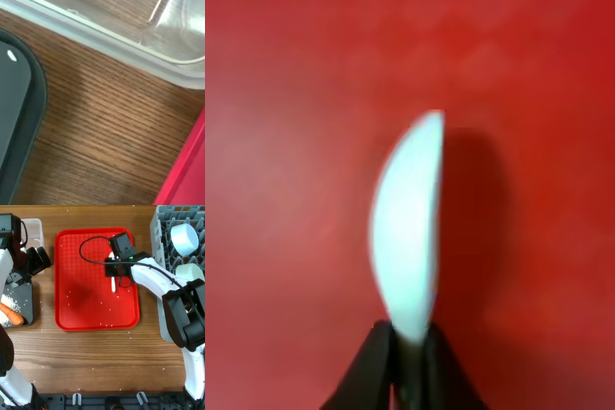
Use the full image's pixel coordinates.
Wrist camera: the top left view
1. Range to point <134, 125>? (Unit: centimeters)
21.1 centimeters or so.
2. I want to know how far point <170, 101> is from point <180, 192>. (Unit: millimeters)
approx 56 millimeters
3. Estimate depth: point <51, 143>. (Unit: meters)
Its depth is about 0.209 meters.
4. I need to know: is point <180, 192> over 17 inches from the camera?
No.
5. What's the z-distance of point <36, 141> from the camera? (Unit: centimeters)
The depth is 20.9 centimeters.
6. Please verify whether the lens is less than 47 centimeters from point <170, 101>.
Yes.
